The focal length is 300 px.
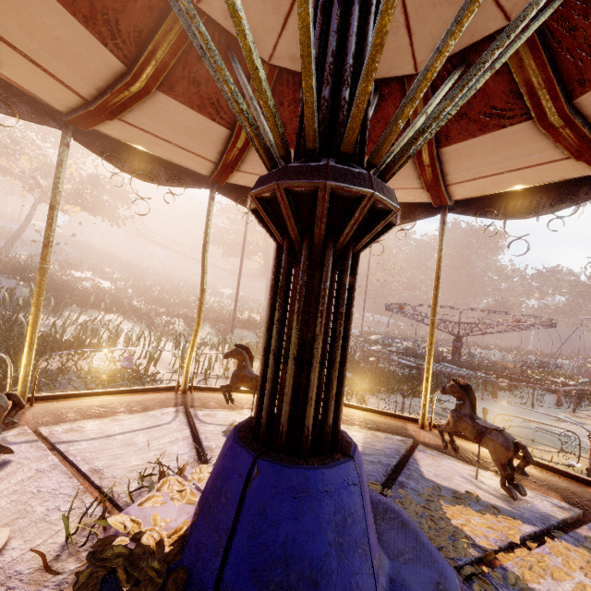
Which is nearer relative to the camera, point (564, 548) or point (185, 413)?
point (564, 548)

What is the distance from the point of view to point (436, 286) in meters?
4.50

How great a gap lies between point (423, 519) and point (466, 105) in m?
3.69

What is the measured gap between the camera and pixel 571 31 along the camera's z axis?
2049mm

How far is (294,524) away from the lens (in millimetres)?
1054

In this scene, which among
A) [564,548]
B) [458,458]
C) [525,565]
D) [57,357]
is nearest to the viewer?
[525,565]

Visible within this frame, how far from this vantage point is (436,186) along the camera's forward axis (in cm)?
377

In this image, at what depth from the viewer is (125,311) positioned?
19.0m

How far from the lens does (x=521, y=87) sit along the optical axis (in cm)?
241

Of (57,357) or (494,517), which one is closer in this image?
(494,517)

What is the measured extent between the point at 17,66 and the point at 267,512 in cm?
405

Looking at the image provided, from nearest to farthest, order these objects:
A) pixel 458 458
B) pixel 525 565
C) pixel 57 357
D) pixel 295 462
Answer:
pixel 295 462 < pixel 525 565 < pixel 458 458 < pixel 57 357

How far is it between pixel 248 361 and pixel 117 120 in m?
3.30

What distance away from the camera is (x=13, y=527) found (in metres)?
1.91

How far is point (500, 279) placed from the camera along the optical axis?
62.7 m

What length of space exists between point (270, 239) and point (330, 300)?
32.8m

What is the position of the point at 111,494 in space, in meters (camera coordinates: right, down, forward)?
(-1.44, 1.56, 2.32)

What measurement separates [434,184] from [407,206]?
1.28 meters

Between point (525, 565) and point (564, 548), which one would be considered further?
point (564, 548)

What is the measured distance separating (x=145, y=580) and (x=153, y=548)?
0.14 meters

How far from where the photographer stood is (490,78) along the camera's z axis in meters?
2.52

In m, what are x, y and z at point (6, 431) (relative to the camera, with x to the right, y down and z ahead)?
(-2.91, 1.37, 2.97)

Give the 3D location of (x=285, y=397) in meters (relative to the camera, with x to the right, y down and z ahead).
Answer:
(-0.04, 0.42, 1.23)
